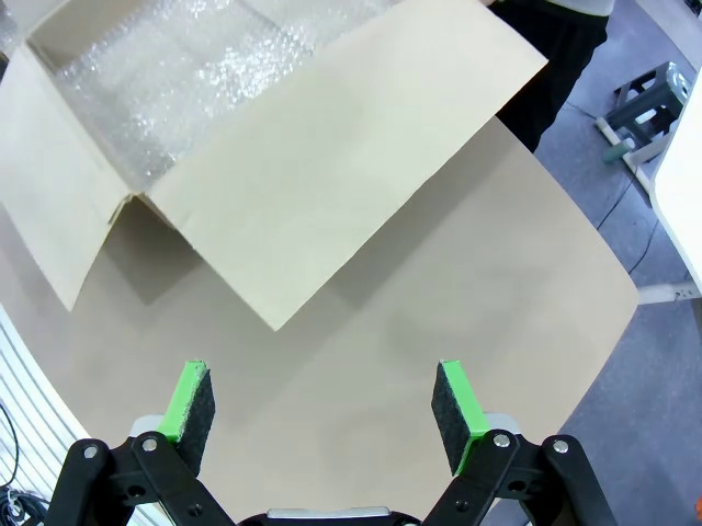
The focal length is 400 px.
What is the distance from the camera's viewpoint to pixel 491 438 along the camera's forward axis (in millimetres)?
94

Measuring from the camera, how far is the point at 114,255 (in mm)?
370

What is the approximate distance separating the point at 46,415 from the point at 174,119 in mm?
492

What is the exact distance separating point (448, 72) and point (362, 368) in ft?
0.942

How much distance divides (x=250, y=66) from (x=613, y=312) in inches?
21.04

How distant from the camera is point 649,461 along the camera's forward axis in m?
1.374

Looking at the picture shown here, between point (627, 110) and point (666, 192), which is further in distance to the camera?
point (627, 110)

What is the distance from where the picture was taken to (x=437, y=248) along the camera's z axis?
415mm

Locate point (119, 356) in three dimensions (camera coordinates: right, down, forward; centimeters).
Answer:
(-24.2, 9.0, 35.8)

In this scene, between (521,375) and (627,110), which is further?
(627,110)

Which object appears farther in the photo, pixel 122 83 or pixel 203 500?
pixel 122 83

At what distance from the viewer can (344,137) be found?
0.895 ft

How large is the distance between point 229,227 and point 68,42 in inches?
14.12

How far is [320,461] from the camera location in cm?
37.0

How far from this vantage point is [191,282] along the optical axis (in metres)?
0.378

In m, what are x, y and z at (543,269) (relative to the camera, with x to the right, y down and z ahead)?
(0.225, -0.002, 0.429)

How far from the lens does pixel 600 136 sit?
154.4 cm
